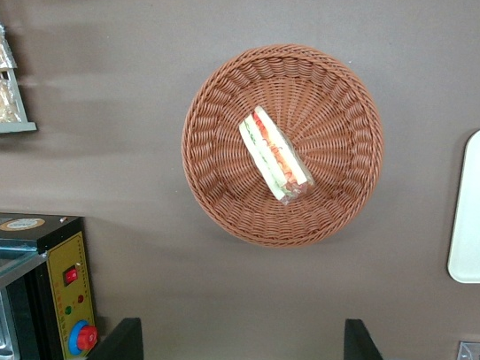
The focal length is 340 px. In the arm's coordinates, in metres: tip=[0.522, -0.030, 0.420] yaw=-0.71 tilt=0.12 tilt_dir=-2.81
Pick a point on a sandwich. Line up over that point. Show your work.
Sandwich: pixel (274, 157)
Going straight down, the gripper lands at: (274, 195)
Offset right in the picture ≈ -0.001 m
Offset up in the picture ≈ 0.047 m
Picture right, in the arm's axes = (cos(yaw), sin(yaw)) = (cos(-0.71), sin(-0.71)) = (0.758, -0.652)
Picture up, in the arm's axes = (-sin(yaw), cos(yaw)) = (0.652, 0.758)
Move = offset right × picture right + offset up × picture up = -0.001 × (0.758, -0.652) + 0.047 × (0.652, 0.758) = (0.030, 0.036) m
New position = tip + move = (0.522, -0.030) + (0.030, 0.036) = (0.552, 0.006) m
Distance to move = √(0.030² + 0.036²) = 0.047 m
Lined up already (within 0.02 m)? 0.047 ≥ 0.02, so no
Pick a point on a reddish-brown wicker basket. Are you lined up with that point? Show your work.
Reddish-brown wicker basket: pixel (340, 113)
Going straight down, the gripper lands at: (274, 195)
Offset right in the picture ≈ 0.096 m
Offset up in the picture ≈ 0.104 m
Picture right, in the arm's axes = (cos(yaw), sin(yaw)) = (cos(-0.71), sin(-0.71)) = (0.758, -0.652)
Picture up, in the arm's axes = (-sin(yaw), cos(yaw)) = (0.652, 0.758)
Move = offset right × picture right + offset up × picture up = 0.096 × (0.758, -0.652) + 0.104 × (0.652, 0.758) = (0.141, 0.016) m
New position = tip + move = (0.522, -0.030) + (0.141, 0.016) = (0.663, -0.014) m
Distance to move = √(0.141² + 0.016²) = 0.142 m
Lined up (within 0.02 m)? 0.142 ≥ 0.02, so no
